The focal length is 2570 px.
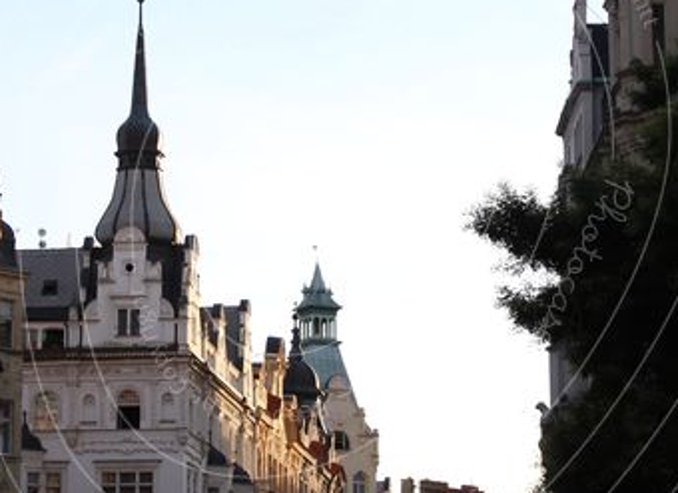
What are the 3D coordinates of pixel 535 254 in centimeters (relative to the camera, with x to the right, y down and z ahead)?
(254, 10, 3328)

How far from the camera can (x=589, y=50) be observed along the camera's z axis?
246ft

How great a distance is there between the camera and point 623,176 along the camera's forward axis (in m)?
32.2

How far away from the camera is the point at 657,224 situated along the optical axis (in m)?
31.2

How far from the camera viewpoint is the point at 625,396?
31.7 meters

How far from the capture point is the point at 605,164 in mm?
33606

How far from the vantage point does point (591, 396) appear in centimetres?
3274

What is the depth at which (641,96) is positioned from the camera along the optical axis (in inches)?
1406

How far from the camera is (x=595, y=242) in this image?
1269 inches

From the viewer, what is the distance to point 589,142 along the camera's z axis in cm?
7303
